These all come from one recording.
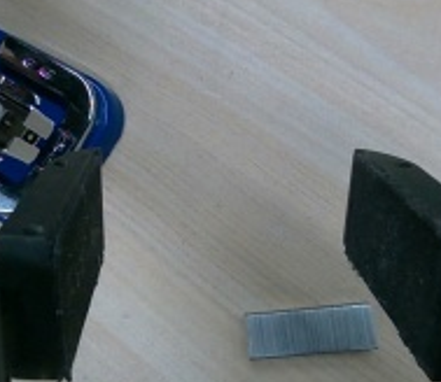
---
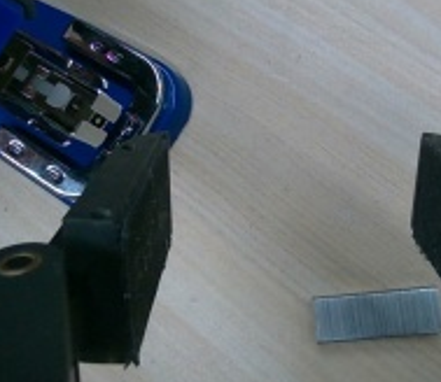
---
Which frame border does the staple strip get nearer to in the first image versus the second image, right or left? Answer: left
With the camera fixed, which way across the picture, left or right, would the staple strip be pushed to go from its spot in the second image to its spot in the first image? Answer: left
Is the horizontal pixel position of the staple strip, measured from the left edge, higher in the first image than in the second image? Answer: no
